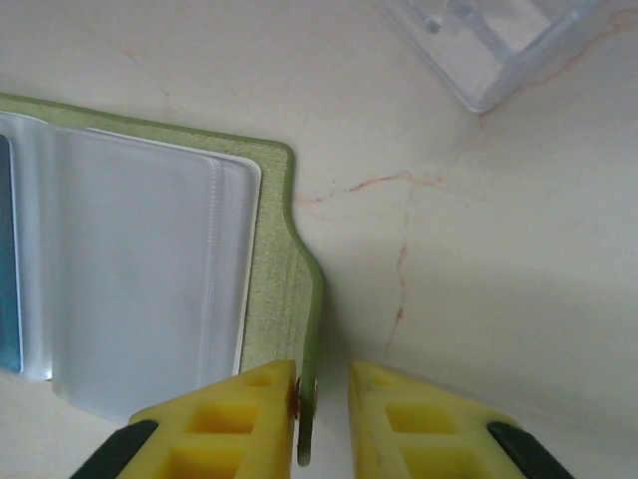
### Which one's further back, the point at (592, 205) or the point at (35, 457)? Answer in a sentence.
The point at (35, 457) is farther.

### What's the camera's distance to the point at (191, 425), in cm? Answer in a sentence.
The camera is 6.6 cm from the point at (191, 425).

### Is the point at (558, 441) less than 5 cm away from where the picture was taken?
no

